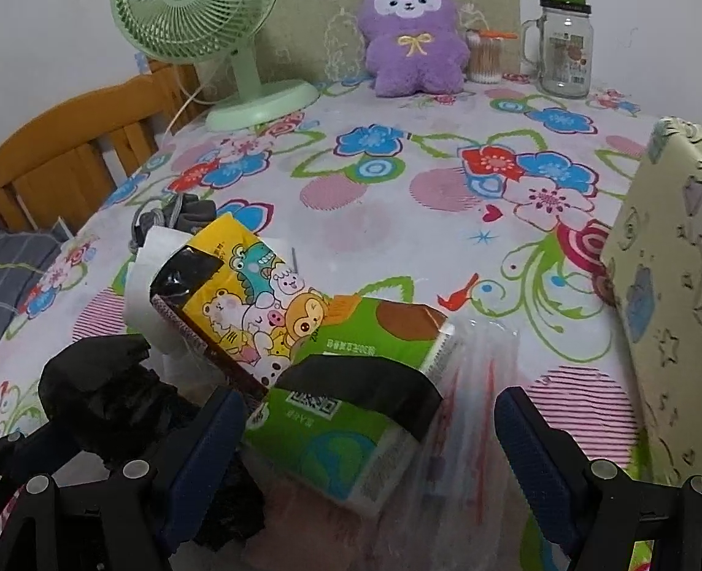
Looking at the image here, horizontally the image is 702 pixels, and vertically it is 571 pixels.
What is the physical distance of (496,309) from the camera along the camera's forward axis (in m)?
0.179

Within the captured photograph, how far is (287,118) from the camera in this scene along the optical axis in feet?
1.484

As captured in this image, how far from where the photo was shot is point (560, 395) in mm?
139

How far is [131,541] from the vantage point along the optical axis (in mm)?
48

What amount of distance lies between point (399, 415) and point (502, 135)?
12.43 inches

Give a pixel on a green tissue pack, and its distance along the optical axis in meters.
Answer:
(354, 423), 0.104 meters

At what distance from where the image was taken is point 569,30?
344 millimetres

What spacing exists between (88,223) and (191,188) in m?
0.140

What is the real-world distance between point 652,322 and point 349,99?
467mm

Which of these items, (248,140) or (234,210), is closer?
(234,210)

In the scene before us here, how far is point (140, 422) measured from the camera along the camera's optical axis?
0.117m

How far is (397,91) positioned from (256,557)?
494 millimetres

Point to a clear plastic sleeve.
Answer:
(470, 423)

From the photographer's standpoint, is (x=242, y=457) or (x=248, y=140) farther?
(x=248, y=140)

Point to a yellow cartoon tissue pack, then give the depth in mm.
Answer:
(250,288), 150 mm

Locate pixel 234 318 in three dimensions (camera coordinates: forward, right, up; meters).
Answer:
(0.147, -0.047, -0.013)

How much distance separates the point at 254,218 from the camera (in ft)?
0.907

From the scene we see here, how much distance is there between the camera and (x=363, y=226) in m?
0.246

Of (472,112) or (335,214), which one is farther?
(472,112)

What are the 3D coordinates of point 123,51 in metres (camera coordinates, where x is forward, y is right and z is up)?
(0.525, -0.443, 0.447)
